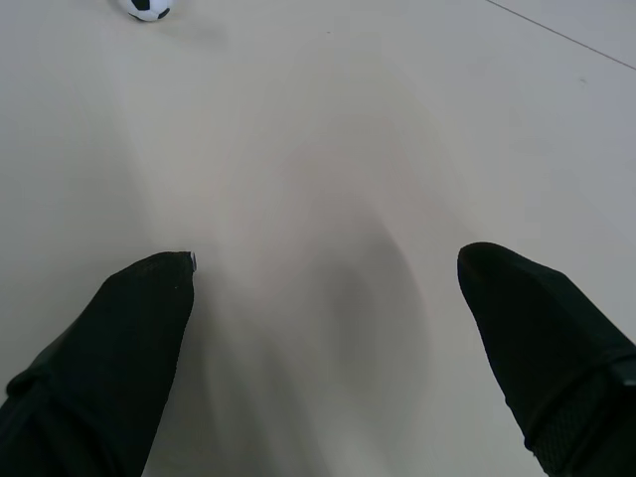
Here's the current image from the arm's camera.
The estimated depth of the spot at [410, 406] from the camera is 10.3 cm.
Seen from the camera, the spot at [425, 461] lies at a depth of 9.7 cm.
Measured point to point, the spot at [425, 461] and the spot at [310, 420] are 3.0 cm apart.
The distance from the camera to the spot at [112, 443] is 6.0 cm.
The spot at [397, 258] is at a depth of 12.6 cm.
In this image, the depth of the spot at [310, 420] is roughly 9.7 cm.
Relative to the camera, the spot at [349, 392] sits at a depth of 10.2 cm.
